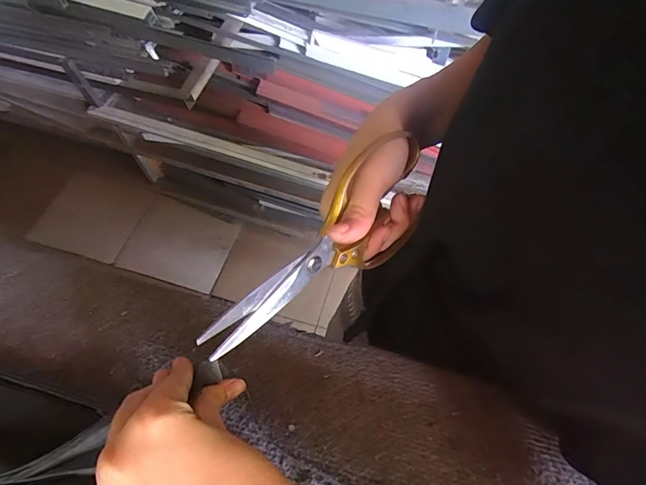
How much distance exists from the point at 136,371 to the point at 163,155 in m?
1.140

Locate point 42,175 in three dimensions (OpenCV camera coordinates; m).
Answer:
(-1.091, -0.259, 1.565)

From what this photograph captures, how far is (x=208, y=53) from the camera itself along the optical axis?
37.45 inches

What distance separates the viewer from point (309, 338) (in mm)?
336

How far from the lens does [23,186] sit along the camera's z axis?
5.154 feet

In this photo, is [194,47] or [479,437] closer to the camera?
[479,437]

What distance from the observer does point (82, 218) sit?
1527 mm

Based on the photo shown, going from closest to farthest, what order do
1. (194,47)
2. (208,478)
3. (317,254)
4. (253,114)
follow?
(208,478)
(317,254)
(194,47)
(253,114)

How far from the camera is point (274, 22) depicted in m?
1.020

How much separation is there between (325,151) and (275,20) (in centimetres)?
35.0

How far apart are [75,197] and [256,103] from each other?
91.5 cm

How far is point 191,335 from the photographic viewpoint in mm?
345

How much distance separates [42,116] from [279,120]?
2.768ft

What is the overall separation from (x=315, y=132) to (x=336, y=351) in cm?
82.5

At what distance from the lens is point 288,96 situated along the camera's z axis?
103.4 centimetres

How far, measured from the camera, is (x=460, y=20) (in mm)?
938

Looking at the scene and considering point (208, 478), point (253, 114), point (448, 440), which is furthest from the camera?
point (253, 114)

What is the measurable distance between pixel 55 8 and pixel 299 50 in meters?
0.554

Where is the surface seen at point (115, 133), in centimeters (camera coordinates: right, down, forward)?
(-66.8, -35.1, 129.1)

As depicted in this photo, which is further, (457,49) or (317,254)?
(457,49)

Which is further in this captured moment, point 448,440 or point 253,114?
point 253,114

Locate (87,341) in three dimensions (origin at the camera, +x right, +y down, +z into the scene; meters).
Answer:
(-0.198, 0.084, 0.338)

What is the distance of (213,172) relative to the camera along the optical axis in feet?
4.208
